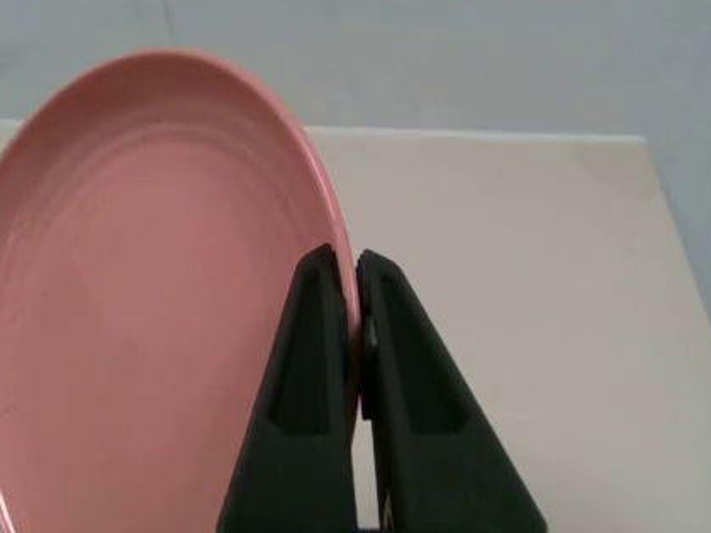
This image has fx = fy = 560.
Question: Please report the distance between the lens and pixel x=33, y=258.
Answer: 17.2 centimetres

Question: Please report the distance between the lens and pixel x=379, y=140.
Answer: 73.9 centimetres

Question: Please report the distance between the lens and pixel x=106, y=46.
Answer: 80.1 centimetres

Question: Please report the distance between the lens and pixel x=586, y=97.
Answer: 68.8 centimetres

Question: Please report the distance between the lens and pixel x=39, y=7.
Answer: 79.1 centimetres

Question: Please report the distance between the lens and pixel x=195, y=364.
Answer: 14.8 centimetres

